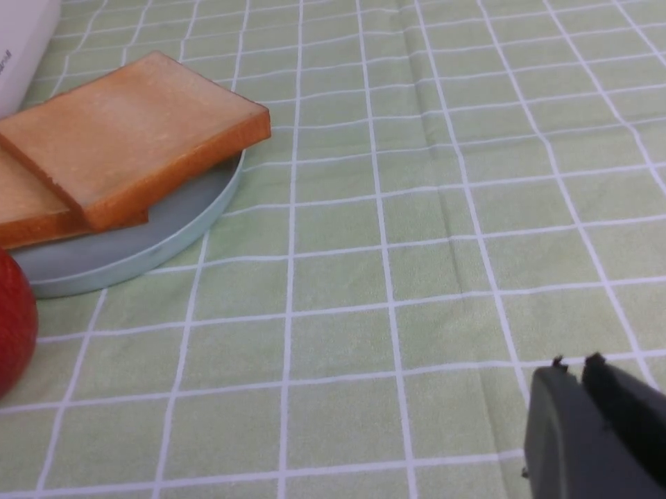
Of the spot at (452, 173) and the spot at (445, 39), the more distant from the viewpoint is the spot at (445, 39).
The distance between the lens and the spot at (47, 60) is 536 mm.
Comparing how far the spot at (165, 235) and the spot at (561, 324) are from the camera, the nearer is the spot at (561, 324).
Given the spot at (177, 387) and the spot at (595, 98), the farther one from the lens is the spot at (595, 98).
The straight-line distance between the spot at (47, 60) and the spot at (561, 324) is 472 mm.
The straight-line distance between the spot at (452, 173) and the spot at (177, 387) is 186 mm.
